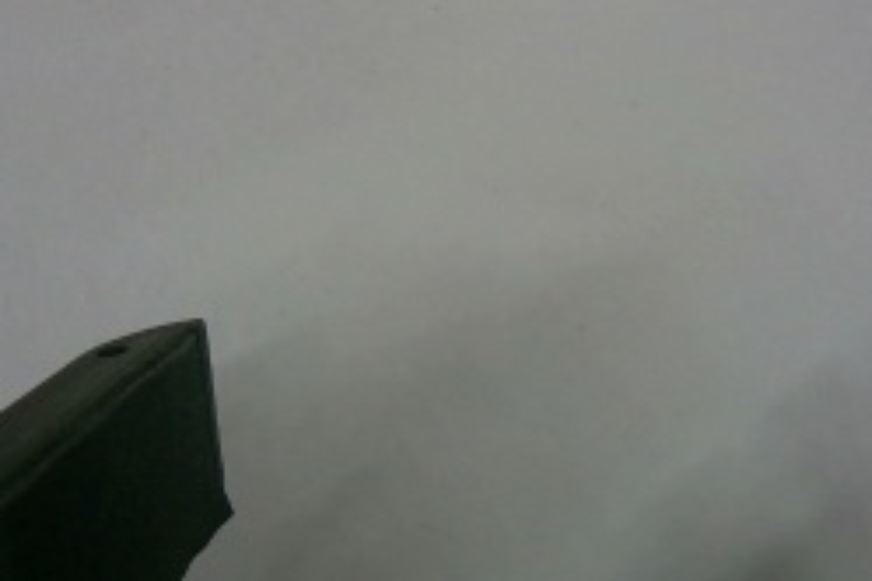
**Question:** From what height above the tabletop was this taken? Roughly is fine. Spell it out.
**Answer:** twelve centimetres

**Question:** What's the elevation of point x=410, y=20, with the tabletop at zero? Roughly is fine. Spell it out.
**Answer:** zero centimetres

